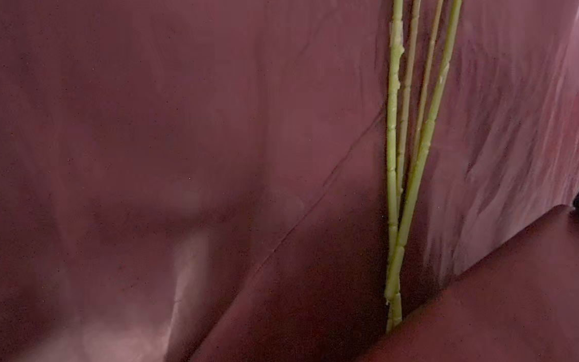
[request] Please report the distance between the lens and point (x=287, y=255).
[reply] The depth is 16.7 cm.
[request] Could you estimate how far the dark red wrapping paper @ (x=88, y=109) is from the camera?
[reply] 12.1 cm or so.
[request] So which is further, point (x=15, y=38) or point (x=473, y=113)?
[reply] Point (x=473, y=113) lies farther out.
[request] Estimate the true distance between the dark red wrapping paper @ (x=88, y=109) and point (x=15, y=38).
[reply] Around 2.5 cm, point to point.
